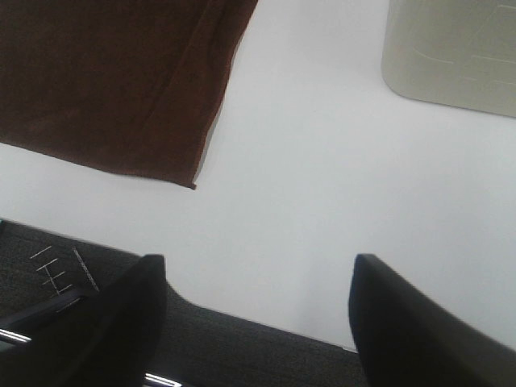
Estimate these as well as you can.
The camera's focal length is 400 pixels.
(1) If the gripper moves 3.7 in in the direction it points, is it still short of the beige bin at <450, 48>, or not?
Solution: yes
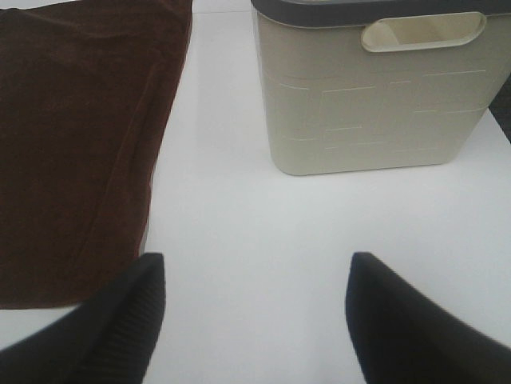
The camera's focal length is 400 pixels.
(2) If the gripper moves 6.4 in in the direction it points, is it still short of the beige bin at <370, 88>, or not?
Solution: yes
